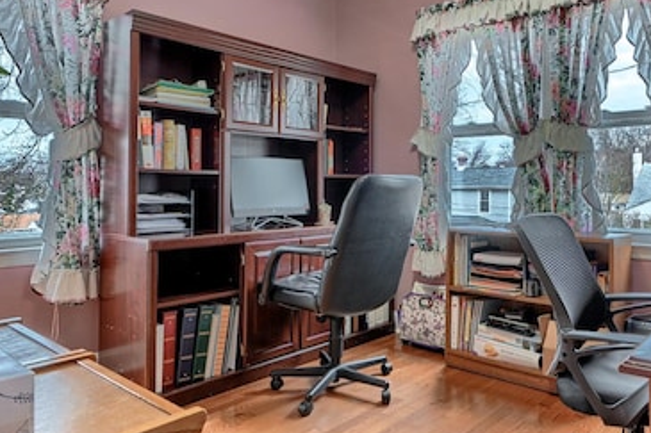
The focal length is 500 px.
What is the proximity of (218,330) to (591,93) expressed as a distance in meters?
2.31

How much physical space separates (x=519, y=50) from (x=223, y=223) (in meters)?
1.94

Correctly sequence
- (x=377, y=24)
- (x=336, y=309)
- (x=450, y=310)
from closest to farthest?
(x=336, y=309) < (x=450, y=310) < (x=377, y=24)

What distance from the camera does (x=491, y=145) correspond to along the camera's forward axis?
3.05 meters

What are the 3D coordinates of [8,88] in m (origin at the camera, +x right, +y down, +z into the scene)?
(-1.48, -0.63, 2.67)

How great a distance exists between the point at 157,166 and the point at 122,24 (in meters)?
0.71

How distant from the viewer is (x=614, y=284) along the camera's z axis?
7.50 feet

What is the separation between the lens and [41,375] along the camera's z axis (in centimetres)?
98

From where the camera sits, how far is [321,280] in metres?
2.43

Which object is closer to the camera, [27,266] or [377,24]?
[27,266]

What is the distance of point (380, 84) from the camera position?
11.8 ft

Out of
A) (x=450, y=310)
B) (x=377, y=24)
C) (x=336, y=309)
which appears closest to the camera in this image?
(x=336, y=309)

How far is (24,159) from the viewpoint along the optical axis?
109 inches

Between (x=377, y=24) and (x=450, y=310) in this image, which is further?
(x=377, y=24)

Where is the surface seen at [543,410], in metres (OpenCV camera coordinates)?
(1.03, 0.91, 2.28)

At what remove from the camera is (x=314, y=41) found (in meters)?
3.80

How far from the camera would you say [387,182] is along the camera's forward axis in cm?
236

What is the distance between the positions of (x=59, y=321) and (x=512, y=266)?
2.35m

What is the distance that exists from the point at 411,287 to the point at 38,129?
2320 mm

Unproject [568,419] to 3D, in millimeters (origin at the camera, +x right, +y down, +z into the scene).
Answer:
(1102, 919, 2170)

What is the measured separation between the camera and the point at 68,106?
8.74ft

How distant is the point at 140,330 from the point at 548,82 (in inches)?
96.6

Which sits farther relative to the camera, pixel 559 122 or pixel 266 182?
pixel 266 182
